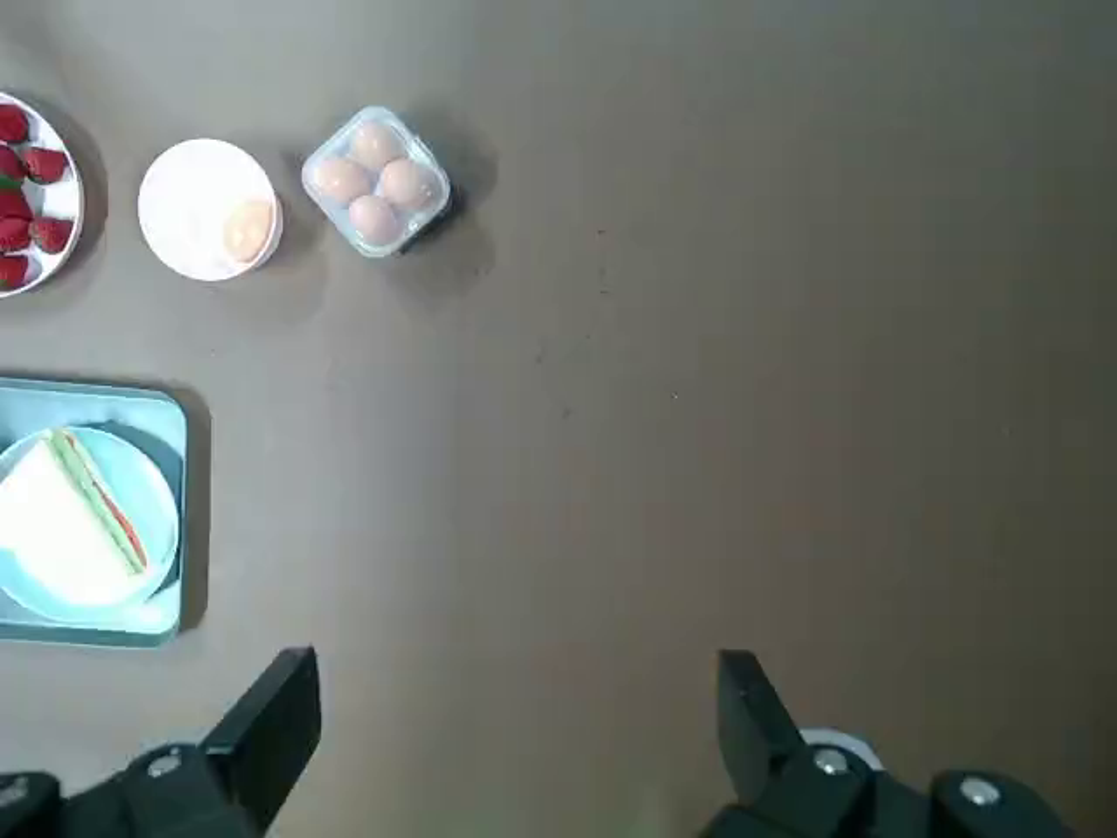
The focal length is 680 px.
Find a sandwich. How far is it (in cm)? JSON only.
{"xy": [72, 536], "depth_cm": 58.6}
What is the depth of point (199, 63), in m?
0.606
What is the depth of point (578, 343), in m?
0.632
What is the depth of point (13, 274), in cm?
59.8
